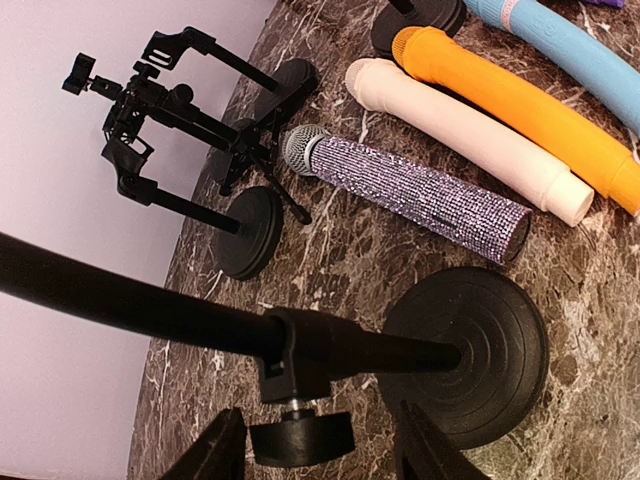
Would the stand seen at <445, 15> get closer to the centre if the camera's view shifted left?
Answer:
no
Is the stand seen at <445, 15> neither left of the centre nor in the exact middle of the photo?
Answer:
yes
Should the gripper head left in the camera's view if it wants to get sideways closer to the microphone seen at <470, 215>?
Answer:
no
